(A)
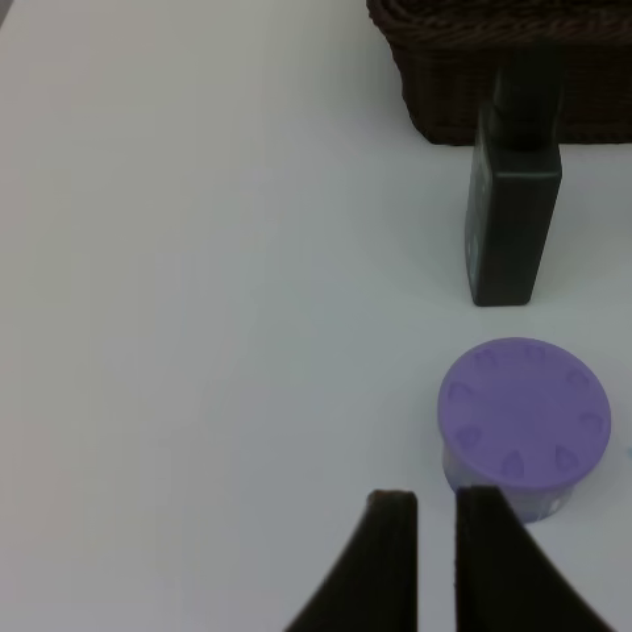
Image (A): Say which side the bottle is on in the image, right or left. right
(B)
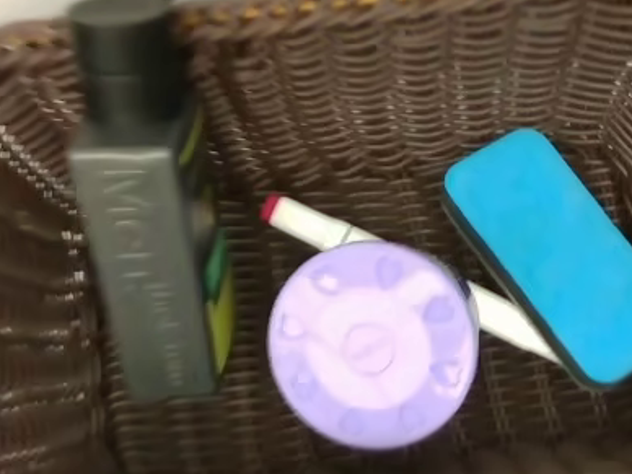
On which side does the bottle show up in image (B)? left
